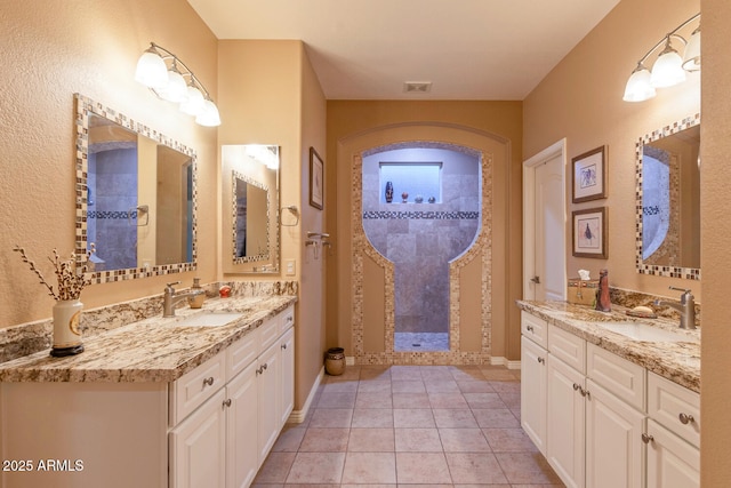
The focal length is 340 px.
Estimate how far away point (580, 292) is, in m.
2.123
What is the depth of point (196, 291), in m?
1.997
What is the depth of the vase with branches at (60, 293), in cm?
116.0
